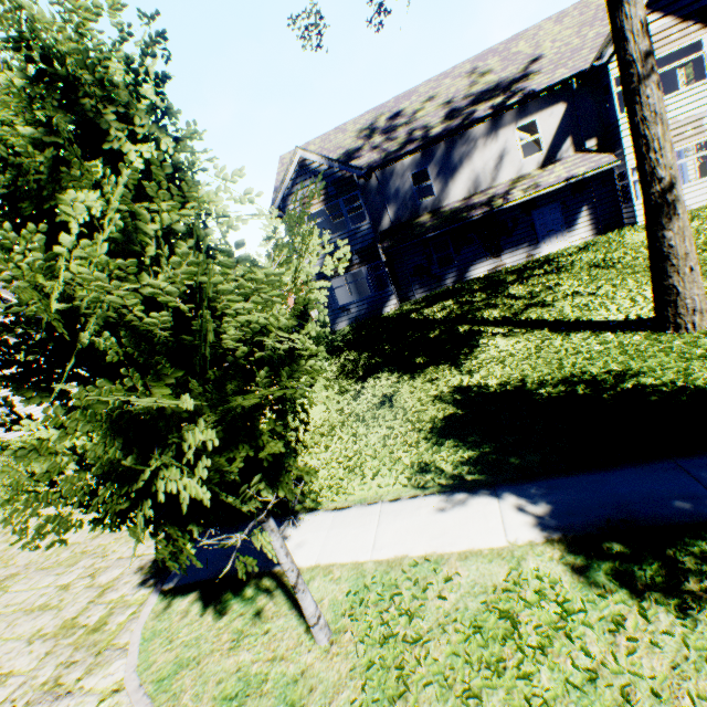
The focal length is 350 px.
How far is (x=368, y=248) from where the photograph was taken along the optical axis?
17984mm

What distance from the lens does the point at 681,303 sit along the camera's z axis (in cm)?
695

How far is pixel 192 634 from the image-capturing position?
4570mm

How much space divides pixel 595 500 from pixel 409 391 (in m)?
5.10

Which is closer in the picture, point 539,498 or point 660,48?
point 539,498

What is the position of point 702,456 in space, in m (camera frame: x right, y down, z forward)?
(4.36, 1.29, 4.43)

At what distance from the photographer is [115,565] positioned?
6.96 metres

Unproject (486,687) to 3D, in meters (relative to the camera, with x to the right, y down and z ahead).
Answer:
(1.11, 2.79, 2.95)

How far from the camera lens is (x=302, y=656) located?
12.4ft

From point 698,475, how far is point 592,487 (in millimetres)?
1107

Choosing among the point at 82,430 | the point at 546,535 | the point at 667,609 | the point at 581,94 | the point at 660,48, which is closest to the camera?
the point at 82,430

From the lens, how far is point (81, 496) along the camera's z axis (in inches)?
85.7

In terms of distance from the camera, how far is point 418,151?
17.2 meters

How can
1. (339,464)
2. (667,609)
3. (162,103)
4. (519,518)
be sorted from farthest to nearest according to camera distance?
(339,464)
(519,518)
(667,609)
(162,103)

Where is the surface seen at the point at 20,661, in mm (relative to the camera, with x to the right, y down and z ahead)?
(-5005, 4624, 5312)

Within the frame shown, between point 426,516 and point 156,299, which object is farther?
point 426,516

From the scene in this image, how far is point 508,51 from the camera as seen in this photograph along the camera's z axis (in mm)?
18500

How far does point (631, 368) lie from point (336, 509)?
604cm

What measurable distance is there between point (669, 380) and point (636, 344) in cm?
169

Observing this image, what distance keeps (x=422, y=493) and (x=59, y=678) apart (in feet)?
18.2

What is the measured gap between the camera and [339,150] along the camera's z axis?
20.4 meters

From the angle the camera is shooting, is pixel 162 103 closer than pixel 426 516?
Yes

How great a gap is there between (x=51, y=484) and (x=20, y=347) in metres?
0.96
